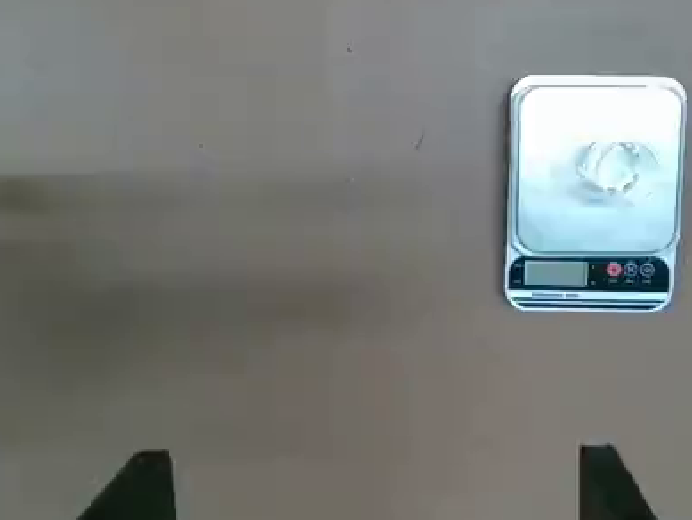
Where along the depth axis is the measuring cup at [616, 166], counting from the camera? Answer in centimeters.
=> The measuring cup at [616, 166] sits about 54.5 cm away.
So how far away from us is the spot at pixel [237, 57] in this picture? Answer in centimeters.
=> 59.9 cm from the camera.
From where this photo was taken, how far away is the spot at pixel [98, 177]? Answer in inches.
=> That's 25.1 in.
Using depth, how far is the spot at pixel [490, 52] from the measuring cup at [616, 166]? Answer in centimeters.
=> Looks like 14.4 cm.
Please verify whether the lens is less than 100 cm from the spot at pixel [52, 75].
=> yes
